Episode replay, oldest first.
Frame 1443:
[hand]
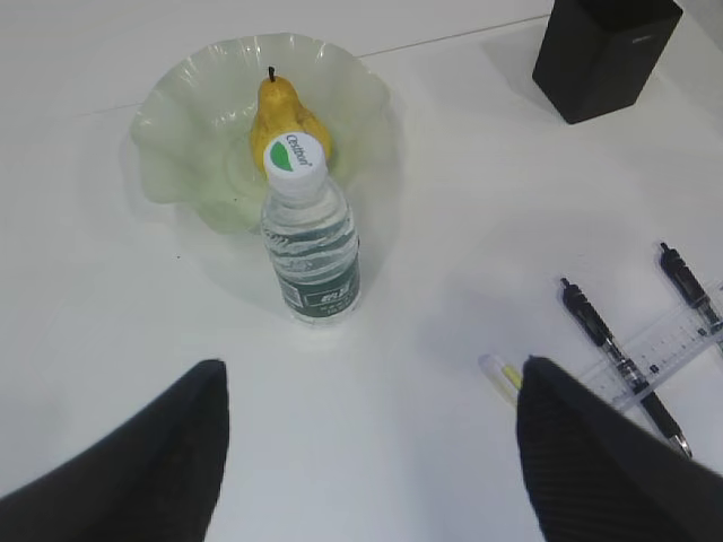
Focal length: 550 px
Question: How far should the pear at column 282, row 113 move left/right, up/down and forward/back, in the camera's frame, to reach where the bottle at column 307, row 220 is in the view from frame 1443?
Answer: 32 millimeters to the right, 92 millimeters down, 128 millimeters back.

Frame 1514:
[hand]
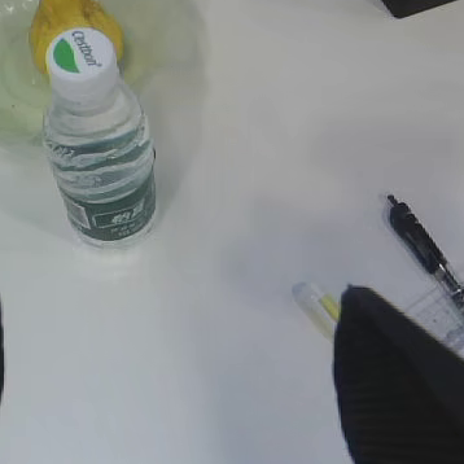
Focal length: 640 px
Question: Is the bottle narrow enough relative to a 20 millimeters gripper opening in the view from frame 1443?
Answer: No.

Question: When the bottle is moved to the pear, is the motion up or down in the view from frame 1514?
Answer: Up.

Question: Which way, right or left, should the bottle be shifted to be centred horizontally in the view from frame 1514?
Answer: Right.

